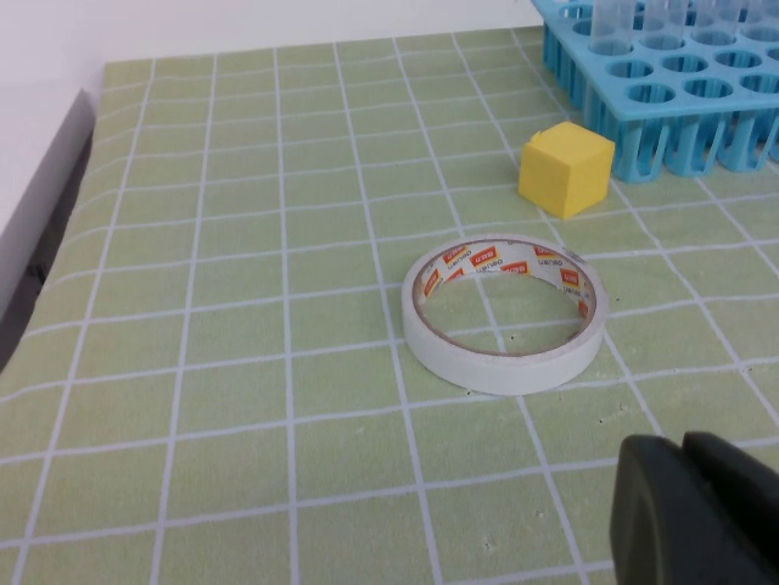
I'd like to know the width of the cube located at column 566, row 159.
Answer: 5.7 cm
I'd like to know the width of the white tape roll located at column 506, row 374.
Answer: 9.5 cm
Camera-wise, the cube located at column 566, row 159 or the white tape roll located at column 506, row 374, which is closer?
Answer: the white tape roll
